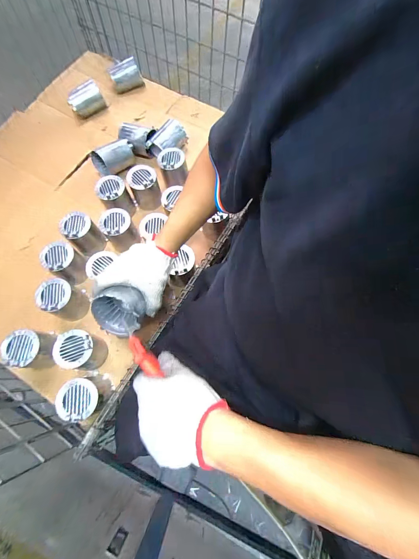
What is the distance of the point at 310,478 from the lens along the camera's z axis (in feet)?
0.823

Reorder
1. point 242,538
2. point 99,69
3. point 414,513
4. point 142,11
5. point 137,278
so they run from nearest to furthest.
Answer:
point 414,513 < point 137,278 < point 242,538 < point 142,11 < point 99,69

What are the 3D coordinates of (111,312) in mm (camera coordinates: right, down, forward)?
(-194, 65, 510)

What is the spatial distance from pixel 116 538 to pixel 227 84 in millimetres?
1352

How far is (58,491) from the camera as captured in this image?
0.600m

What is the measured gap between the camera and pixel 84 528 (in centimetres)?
53.5

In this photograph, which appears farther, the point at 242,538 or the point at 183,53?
the point at 183,53

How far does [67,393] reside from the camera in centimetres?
55.8

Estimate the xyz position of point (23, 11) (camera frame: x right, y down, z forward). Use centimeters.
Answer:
(-66.8, -96.3, 92.9)

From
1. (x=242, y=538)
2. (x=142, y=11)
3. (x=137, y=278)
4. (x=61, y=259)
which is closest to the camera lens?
(x=137, y=278)

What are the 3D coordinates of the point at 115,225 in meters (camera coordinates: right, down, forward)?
(-0.256, -0.149, 0.705)

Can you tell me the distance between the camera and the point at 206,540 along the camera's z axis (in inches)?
27.86

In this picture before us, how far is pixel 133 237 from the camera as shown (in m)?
0.754

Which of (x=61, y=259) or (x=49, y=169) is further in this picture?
(x=49, y=169)

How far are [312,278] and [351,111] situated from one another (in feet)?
0.422

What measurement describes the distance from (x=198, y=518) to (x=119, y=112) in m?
1.403

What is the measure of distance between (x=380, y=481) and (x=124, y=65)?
53.45 inches

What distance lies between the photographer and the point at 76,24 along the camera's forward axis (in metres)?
1.028

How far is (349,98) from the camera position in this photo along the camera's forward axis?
0.162 metres

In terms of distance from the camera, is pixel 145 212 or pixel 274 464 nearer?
pixel 274 464

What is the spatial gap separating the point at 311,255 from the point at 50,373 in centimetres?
70.6

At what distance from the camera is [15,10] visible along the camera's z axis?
91.4cm

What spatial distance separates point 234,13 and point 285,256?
0.906 metres
